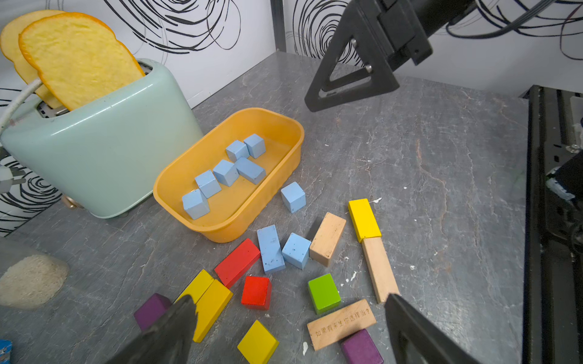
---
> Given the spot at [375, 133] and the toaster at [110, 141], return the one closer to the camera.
the toaster at [110, 141]
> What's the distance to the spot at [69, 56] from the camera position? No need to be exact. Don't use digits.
ten inches
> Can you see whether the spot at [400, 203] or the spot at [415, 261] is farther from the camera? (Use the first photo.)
the spot at [400, 203]
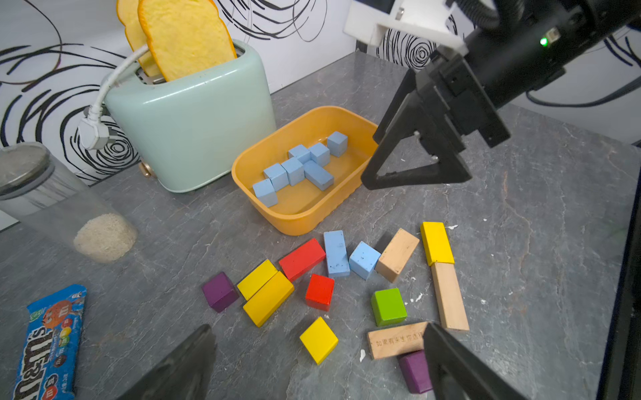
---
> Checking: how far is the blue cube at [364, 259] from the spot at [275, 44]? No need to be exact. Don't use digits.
twenty-two inches
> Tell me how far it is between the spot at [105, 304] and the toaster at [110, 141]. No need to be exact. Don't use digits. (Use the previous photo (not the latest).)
eight inches
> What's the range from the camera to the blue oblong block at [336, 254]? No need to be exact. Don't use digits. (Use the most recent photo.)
twelve inches
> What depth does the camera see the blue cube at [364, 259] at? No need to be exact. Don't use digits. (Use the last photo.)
eleven inches
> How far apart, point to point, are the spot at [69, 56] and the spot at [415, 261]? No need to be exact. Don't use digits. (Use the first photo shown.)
twenty inches
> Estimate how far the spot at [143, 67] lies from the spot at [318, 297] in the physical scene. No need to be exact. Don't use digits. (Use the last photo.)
fifteen inches
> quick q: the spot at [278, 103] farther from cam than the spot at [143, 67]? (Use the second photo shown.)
yep
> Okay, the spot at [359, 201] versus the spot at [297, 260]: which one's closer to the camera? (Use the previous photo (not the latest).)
the spot at [297, 260]
